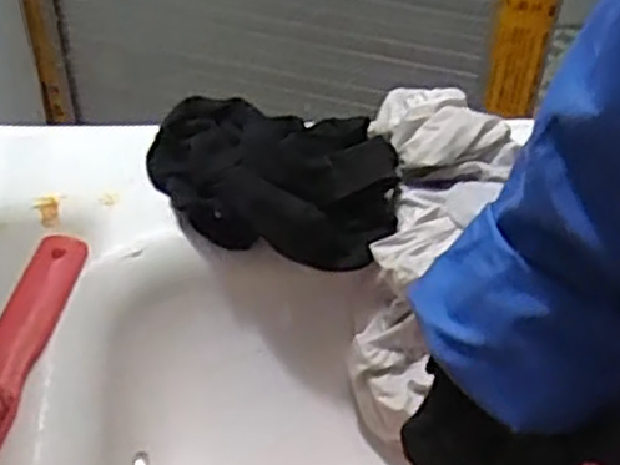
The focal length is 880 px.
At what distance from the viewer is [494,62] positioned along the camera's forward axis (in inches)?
35.59

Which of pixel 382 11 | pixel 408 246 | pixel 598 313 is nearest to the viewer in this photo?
pixel 598 313

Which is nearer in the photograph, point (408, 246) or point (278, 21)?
point (408, 246)

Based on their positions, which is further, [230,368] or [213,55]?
[213,55]

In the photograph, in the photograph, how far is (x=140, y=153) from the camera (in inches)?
25.62

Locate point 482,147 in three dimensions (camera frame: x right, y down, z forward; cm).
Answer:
(12.1, -6.0, 61.8)

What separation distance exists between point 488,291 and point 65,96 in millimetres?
824

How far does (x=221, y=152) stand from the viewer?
1.975 feet

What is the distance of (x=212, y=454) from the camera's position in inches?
24.32

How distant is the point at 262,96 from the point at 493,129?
1.449ft

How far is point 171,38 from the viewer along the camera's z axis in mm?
999

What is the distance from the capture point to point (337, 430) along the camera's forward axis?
2.033 ft

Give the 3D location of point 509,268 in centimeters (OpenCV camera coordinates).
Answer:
(8.5, 1.5, 37.2)

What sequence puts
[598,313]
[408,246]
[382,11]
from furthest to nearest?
[382,11] > [408,246] > [598,313]

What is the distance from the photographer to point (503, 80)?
91.3 centimetres

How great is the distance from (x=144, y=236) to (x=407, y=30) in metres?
0.44

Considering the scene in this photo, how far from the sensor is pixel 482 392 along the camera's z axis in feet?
1.26

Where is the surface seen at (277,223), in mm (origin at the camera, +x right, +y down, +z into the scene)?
(-21, -6, 578)

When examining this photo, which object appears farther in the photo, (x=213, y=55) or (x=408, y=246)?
(x=213, y=55)

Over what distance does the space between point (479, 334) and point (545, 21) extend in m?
0.56

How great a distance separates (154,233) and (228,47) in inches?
16.89

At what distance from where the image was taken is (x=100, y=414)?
0.60 m

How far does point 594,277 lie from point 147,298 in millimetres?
327
